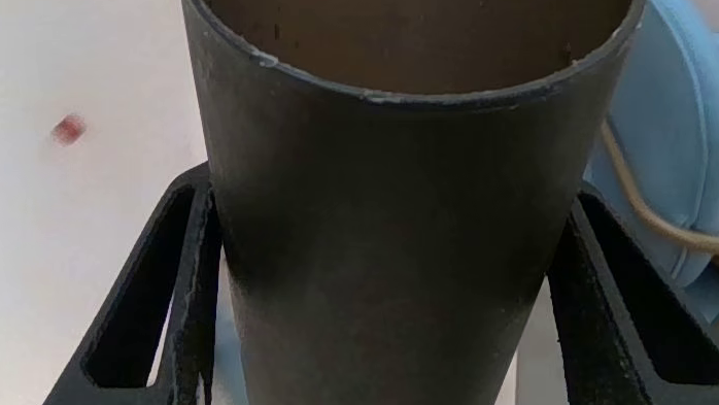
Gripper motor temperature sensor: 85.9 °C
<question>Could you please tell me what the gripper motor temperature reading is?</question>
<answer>The gripper motor temperature reading is 85.9 °C.</answer>
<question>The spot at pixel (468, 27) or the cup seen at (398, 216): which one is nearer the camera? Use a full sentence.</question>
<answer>Of the spot at pixel (468, 27) and the cup seen at (398, 216), the shallower in depth is the cup seen at (398, 216).</answer>
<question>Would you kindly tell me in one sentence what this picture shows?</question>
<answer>The picture shows a close-up of a dark, cup-shaped container between two black gripper fingers, above a pale surface with something light blue to the right.</answer>
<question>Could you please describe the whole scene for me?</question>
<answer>A dark, open-topped cup-like container fills the middle of the view, with a black gripper finger on either side of it. Behind it is a pale surface with a small reddish mark on the left. On the right there is a light blue object with a tan, cord-like strip running across it.</answer>
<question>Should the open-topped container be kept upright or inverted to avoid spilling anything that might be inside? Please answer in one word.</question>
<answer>Upright</answer>
